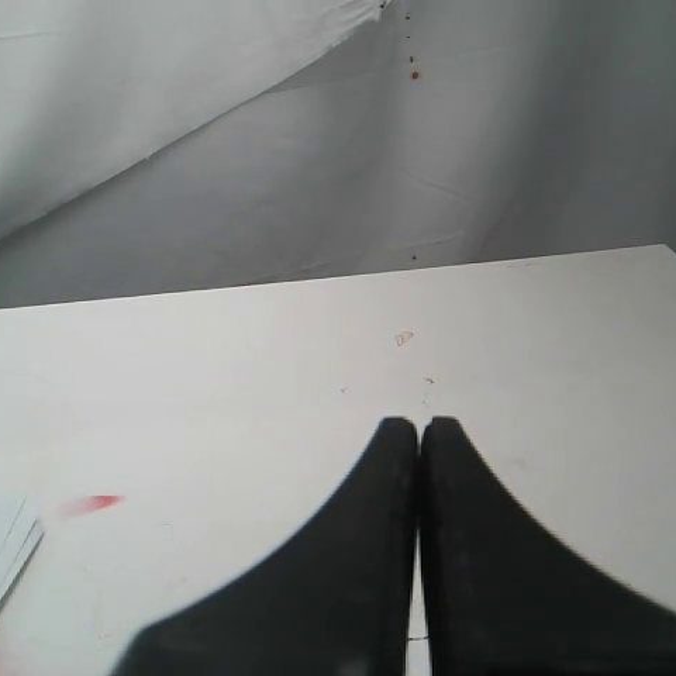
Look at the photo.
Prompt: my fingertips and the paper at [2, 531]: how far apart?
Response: 14.3 in

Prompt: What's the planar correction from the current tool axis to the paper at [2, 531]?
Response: 8.9 in to the left and 7.0 in down

